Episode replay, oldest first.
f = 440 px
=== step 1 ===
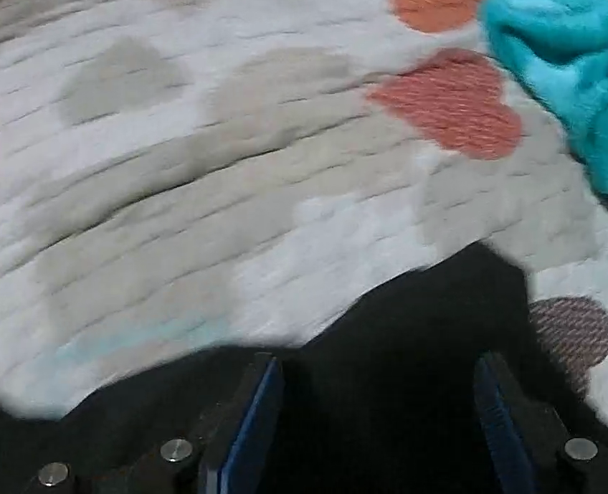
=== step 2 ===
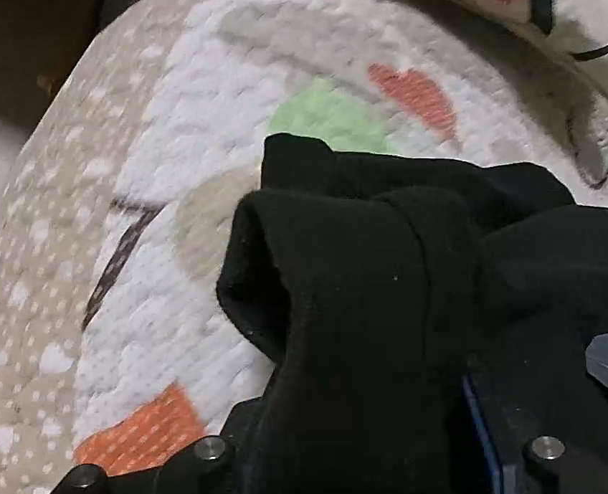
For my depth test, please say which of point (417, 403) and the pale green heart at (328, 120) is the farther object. pale green heart at (328, 120)
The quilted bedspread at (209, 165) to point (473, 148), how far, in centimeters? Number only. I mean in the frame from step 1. 14.8
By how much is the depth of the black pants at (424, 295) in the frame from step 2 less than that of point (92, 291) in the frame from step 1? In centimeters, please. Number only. 7.3
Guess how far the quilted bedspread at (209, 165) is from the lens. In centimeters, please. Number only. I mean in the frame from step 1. 21.3
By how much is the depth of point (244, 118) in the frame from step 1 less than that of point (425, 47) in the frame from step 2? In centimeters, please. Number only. 14.2
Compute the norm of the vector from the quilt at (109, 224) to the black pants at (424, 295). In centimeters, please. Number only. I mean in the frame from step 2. 14.2
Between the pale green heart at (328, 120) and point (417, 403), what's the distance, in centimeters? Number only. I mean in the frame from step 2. 20.8
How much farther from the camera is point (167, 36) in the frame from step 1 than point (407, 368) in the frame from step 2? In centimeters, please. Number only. 13.6
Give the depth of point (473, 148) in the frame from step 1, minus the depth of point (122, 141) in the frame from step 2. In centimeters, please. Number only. 3.2
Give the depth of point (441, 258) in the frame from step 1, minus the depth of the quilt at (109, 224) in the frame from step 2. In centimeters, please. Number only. 3.1
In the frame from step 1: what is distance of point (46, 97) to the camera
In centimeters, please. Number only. 21.1
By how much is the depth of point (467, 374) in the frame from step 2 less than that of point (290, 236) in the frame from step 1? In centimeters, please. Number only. 10.6
